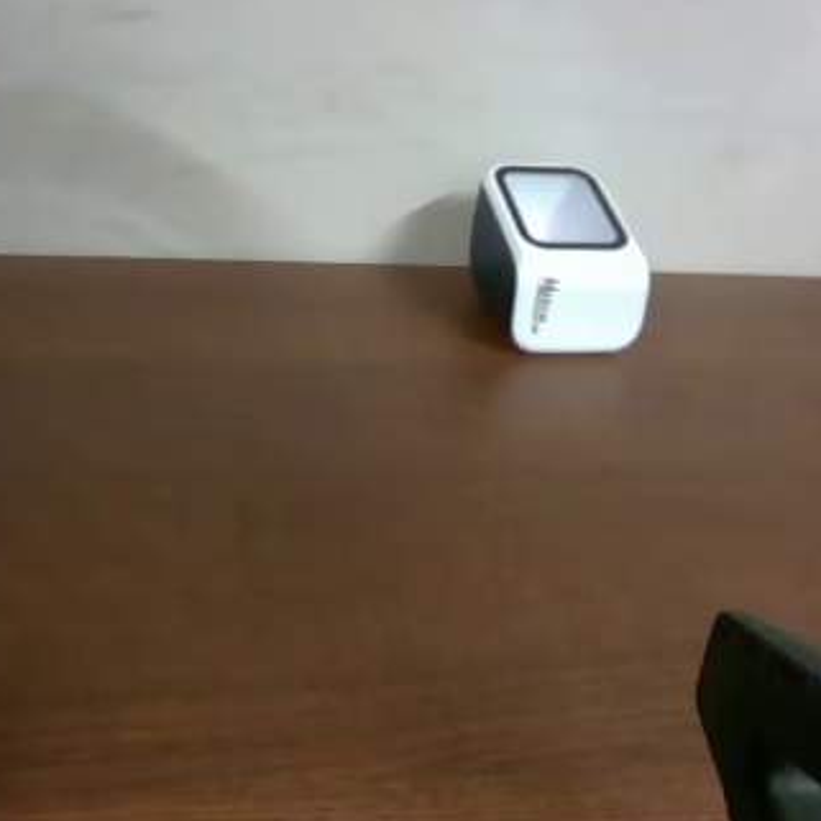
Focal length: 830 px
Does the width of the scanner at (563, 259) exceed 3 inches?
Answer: Yes.
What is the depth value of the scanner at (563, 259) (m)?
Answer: About 0.508 metres.
